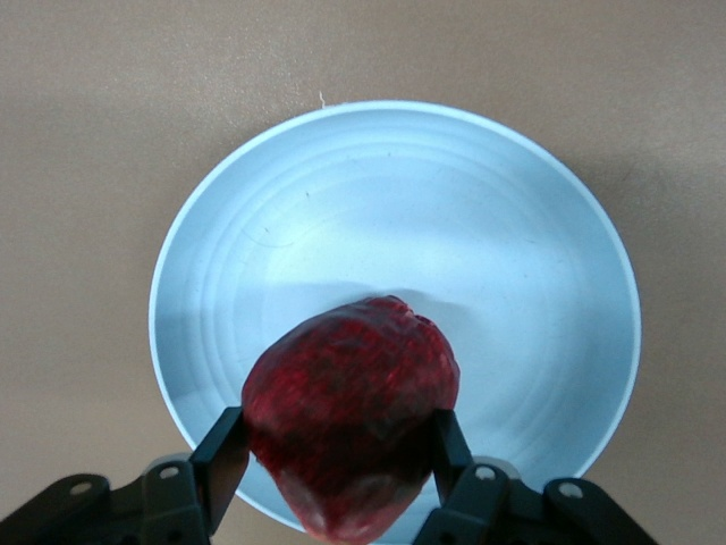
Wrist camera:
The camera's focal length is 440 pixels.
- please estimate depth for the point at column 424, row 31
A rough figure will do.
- Approx. 17 centimetres
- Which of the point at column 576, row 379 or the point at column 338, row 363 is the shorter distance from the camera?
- The point at column 338, row 363
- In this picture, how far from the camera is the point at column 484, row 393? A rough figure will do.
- Approx. 20 centimetres
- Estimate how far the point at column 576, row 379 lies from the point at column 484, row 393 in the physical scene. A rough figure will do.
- Approx. 4 centimetres
